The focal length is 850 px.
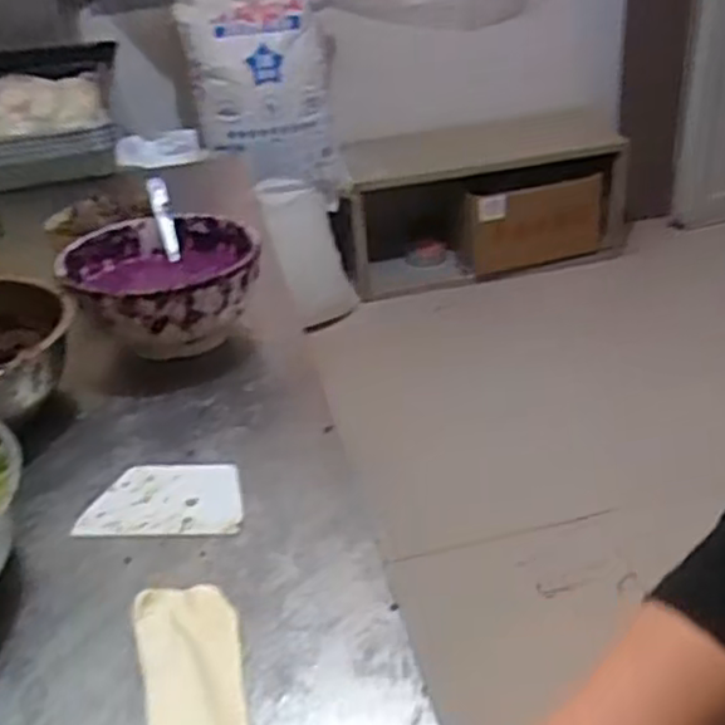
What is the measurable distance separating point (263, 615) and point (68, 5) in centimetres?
236.4

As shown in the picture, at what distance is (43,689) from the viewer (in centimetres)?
46.8

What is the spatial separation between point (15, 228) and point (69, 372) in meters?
0.302

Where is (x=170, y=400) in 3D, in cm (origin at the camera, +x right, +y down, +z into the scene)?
(-16.3, 3.5, 73.4)

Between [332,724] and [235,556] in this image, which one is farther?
[235,556]

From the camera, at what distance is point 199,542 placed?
1.859ft

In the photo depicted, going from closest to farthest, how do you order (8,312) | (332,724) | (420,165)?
(332,724) < (8,312) < (420,165)

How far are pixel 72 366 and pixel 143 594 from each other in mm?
335

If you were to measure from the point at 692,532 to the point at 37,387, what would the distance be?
4.891 feet

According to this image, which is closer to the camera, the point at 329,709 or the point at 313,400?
the point at 329,709

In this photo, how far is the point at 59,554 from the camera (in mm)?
566

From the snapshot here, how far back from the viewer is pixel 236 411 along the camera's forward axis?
707 mm

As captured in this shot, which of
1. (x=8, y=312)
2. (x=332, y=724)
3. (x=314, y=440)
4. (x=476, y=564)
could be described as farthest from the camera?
(x=476, y=564)

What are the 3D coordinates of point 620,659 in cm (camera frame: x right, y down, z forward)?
(11.2, 12.9, 35.1)

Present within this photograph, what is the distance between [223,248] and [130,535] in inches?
14.60

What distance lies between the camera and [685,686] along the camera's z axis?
0.330m

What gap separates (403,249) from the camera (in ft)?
9.562

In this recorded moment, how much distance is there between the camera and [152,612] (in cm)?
50.3

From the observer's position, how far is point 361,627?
488mm

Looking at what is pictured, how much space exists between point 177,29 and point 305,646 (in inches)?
91.85

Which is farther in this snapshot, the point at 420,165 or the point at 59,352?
the point at 420,165

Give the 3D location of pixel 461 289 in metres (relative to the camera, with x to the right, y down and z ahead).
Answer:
(0.345, -0.239, 2.965)

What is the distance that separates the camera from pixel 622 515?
69.88 inches
